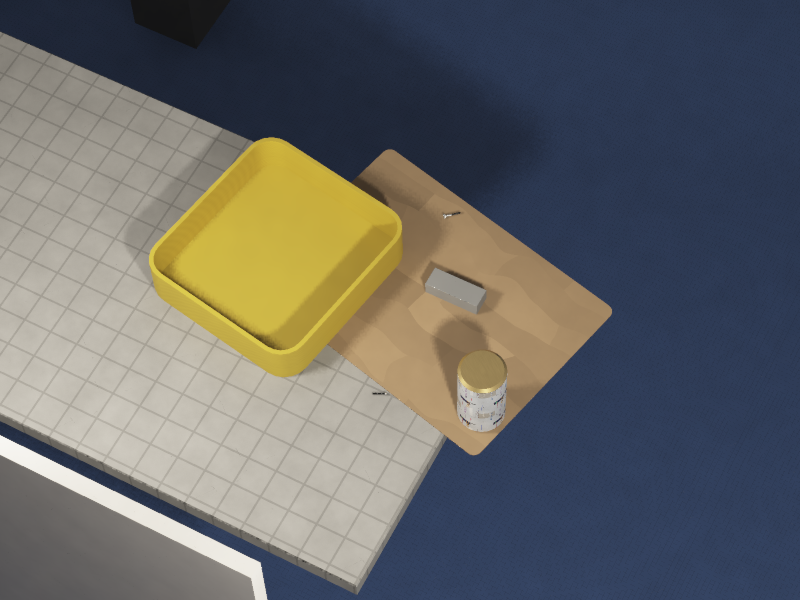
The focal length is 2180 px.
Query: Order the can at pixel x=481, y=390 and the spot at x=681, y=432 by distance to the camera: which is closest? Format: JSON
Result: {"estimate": "can at pixel x=481, y=390"}
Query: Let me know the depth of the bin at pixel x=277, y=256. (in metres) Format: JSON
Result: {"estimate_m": 3.12}
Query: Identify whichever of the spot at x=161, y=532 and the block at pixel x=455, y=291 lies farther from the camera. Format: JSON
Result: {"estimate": "block at pixel x=455, y=291"}
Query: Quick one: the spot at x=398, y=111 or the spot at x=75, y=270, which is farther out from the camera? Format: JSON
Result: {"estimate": "spot at x=398, y=111"}
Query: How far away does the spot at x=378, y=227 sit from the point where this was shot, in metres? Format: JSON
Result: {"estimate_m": 3.14}
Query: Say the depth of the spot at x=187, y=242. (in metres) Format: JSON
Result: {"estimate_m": 3.13}
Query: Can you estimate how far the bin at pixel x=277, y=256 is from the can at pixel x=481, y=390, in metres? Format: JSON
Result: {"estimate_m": 0.42}
